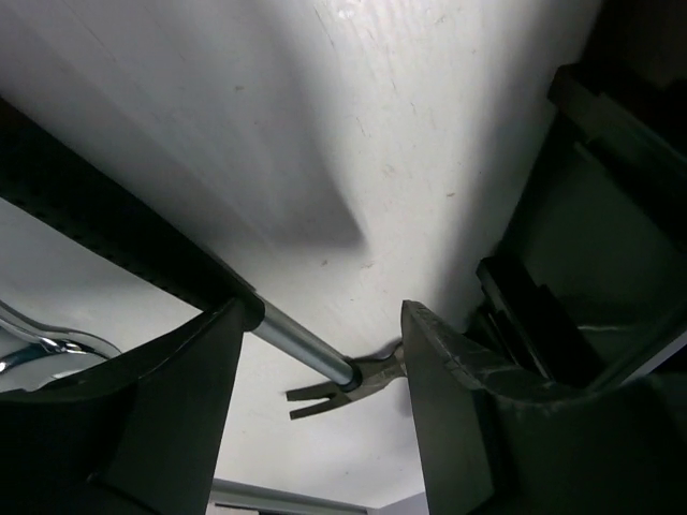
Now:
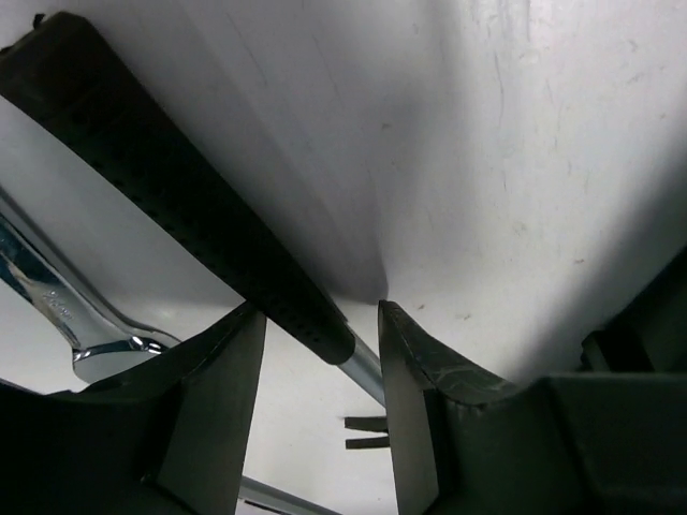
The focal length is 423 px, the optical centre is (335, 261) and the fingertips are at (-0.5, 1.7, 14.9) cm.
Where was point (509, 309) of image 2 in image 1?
[405, 251]
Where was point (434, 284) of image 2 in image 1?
[328, 237]
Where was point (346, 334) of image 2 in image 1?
[255, 301]
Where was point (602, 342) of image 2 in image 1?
[492, 270]
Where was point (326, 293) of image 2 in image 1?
[226, 265]
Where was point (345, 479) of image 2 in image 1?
[306, 457]
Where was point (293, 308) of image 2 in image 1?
[198, 284]
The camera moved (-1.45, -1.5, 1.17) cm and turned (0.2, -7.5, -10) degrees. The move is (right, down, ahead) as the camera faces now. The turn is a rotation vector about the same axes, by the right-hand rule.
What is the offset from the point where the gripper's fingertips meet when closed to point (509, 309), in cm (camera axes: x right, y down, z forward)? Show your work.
Same point in image 1: (405, 251)
Lens distortion: small
Corrected for the turn = (405, 251) rotated by (-0.2, 7.5, 10) degrees = (464, 270)
Shift in x = 464 - 509 = -45 px
Pixels from centre = 464 - 335 = 129 px
Depth = (focal length * move right - pixels from centre * move ahead) / shift = (423 * (-1.45) - 129 * 1.17) / (-45) = (-613.35 - 150.93) / (-45) = -764.28 / (-45) = 17.0 cm
Right of the camera = (x - centre x) * depth / focal length = (509 - 335) * 17.0 / 423 = 7.0 cm
Down from the camera = (y - centre y) * depth / focal length = (309 - 261) * 17.0 / 423 = 1.9 cm
From the fingertips = (right, down, depth) - fingertips = (7.0, 1.9, 17.0) - (-0.5, 1.7, 14.9) = (7.5, 0.2, 2.1) cm
Between the fingers? no
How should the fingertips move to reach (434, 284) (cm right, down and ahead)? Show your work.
Same point in image 1: (328, 237)
Lens distortion: small
Corrected for the turn = (328, 237) rotated by (-0.2, 7.5, 10) degrees = (387, 242)
Shift in x = 387 - 434 = -47 px
Pixels from centre = 387 - 335 = 52 px
Depth = (focal length * move right - pixels from centre * move ahead) / shift = (423 * (-1.45) - 52 * 1.17) / (-47) = (-613.35 - 60.84) / (-47) = -674.19 / (-47) = 14.3 cm
Right of the camera = (x - centre x) * depth / focal length = (434 - 335) * 14.3 / 423 = 3.3 cm
Down from the camera = (y - centre y) * depth / focal length = (284 - 261) * 14.3 / 423 = 0.8 cm
From the fingertips = (right, down, depth) - fingertips = (3.3, 0.8, 14.3) - (-0.5, 1.7, 14.9) = (3.8, -0.9, -0.6) cm
Between the fingers? maybe
